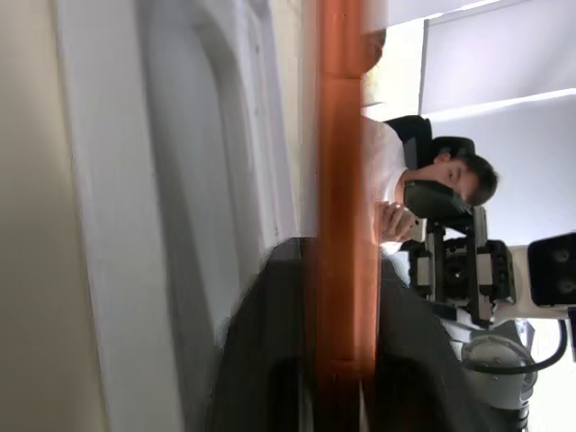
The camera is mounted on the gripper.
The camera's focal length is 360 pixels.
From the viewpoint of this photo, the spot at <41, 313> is 0.079 m away.
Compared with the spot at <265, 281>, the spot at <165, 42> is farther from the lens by 0.050 m.
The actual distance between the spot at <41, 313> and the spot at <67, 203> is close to 0.026 m.
